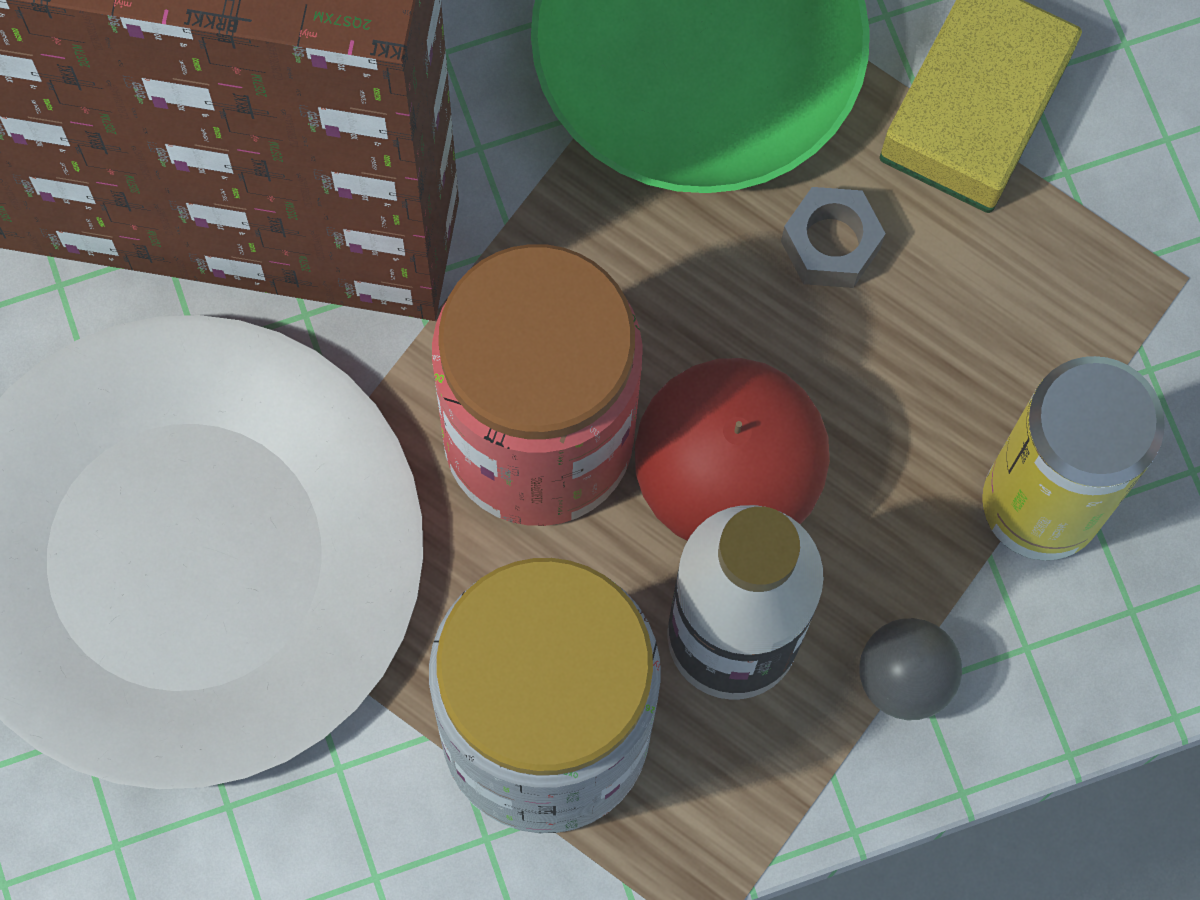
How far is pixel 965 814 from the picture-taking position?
47.54 inches

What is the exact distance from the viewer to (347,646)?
3.962 feet

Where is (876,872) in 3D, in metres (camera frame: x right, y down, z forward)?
(0.201, 0.307, 2.078)

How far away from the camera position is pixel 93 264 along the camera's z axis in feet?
4.15

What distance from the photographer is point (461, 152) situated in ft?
4.21

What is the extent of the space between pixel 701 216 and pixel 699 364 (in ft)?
0.33

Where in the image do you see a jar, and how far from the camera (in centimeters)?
(545, 693), 106.3 centimeters

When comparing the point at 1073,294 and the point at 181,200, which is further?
the point at 1073,294

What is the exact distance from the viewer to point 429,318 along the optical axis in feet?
4.12

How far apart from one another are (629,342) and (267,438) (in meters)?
0.21

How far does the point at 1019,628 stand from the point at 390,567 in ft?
0.89

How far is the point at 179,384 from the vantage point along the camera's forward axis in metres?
1.24

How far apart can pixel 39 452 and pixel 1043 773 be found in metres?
0.45

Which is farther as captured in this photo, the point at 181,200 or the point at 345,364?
the point at 345,364

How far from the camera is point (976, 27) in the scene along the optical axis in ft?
4.15

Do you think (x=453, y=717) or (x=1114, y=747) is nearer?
(x=453, y=717)

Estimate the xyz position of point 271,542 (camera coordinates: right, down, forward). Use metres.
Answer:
(-0.141, 0.040, 1.229)

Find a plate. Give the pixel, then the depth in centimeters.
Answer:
(196,551), 122.7 centimeters

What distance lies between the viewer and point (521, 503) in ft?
3.92
